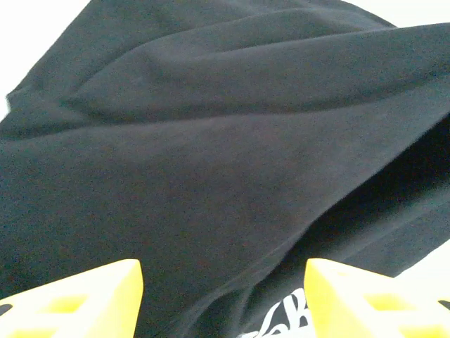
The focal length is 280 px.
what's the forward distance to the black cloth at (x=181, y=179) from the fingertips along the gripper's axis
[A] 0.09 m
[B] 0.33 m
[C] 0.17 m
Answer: [A]
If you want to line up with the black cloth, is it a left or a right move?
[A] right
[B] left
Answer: [B]
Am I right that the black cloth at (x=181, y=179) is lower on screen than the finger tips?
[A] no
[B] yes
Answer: [A]
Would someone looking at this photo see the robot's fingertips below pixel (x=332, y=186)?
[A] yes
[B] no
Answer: [A]
